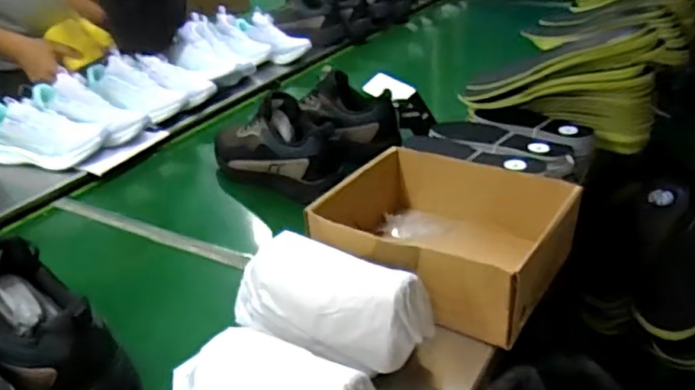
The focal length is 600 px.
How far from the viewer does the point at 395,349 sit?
1.833 ft

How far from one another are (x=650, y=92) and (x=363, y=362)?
2.157 feet

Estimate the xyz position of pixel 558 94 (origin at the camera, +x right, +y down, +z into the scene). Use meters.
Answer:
(0.343, -0.164, 0.988)

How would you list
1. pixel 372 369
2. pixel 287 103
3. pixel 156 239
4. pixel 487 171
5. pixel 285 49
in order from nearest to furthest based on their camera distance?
pixel 372 369, pixel 487 171, pixel 156 239, pixel 287 103, pixel 285 49

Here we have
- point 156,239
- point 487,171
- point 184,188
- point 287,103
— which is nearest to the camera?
point 487,171

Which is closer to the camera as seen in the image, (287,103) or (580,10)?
(287,103)

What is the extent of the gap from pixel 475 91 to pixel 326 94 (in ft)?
0.857

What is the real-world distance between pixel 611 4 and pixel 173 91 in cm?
108.7

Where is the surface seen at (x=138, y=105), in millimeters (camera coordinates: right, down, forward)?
(-427, -183, 1221)

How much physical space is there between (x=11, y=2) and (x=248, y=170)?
0.725 meters

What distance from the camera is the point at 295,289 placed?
2.005ft

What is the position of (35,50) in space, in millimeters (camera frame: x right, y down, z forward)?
(-678, -314, 1292)

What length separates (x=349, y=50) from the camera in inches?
65.23

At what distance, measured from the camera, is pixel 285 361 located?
534mm

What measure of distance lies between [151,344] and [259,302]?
0.600ft

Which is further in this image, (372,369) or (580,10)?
(580,10)

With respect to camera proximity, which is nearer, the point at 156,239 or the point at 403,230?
the point at 403,230

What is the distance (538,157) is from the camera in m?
0.824

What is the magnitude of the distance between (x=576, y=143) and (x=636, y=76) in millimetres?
132

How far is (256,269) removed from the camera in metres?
0.644

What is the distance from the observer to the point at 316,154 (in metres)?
0.937

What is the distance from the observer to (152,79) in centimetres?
124.2

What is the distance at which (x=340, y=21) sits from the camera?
65.08 inches
